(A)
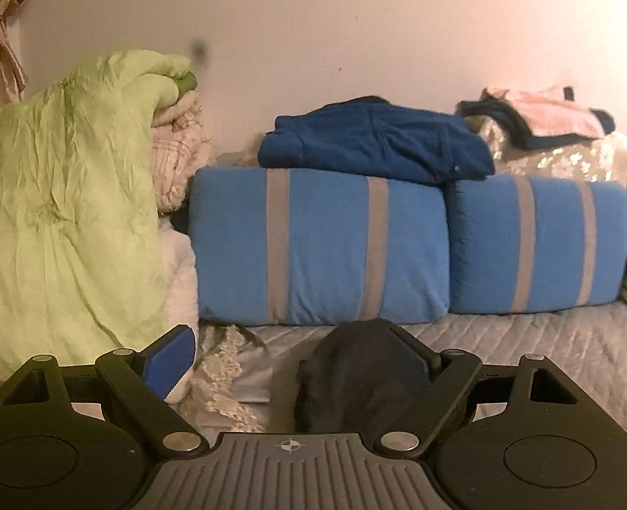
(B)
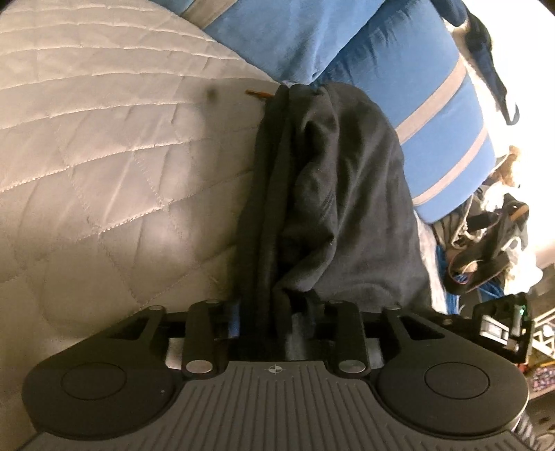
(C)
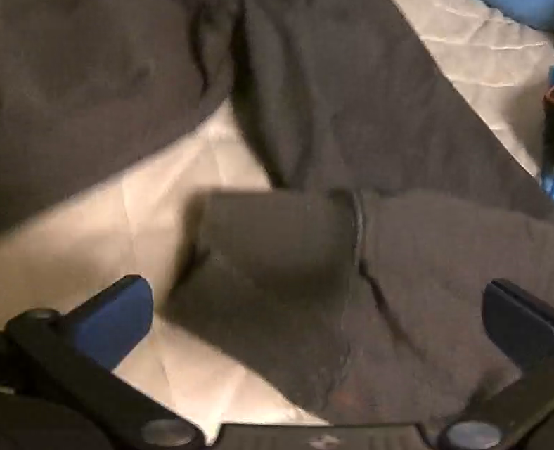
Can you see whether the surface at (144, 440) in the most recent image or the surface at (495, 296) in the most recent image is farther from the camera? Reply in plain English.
The surface at (495, 296) in the most recent image, by depth.

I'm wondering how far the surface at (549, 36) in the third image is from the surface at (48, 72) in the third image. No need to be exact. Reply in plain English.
approx 18 inches

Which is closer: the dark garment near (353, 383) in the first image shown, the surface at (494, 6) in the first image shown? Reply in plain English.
The dark garment near (353, 383) in the first image shown is closer to the camera.

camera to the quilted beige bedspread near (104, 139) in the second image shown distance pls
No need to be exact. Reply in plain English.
Approximately 5 inches.

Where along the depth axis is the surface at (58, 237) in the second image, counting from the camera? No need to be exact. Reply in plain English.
I'd say 3 inches.

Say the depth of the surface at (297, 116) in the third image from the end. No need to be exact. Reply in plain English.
Around 34 inches.

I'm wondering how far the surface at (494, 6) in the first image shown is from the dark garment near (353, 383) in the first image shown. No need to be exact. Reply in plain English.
Somewhere around 40 inches.

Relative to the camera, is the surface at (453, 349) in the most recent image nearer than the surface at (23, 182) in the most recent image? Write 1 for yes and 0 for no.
0

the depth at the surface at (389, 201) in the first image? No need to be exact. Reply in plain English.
The depth is 28 inches.

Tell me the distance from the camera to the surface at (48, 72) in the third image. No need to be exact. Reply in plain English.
9 inches or so.

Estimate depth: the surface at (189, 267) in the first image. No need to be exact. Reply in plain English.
The camera is 25 inches from the surface at (189, 267) in the first image.

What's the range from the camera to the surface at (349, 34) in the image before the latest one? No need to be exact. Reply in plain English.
Around 11 inches.

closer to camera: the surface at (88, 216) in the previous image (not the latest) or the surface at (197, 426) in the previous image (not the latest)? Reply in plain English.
Pretty sure it's the surface at (197, 426) in the previous image (not the latest).

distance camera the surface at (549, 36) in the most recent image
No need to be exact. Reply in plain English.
I'd say 18 inches.

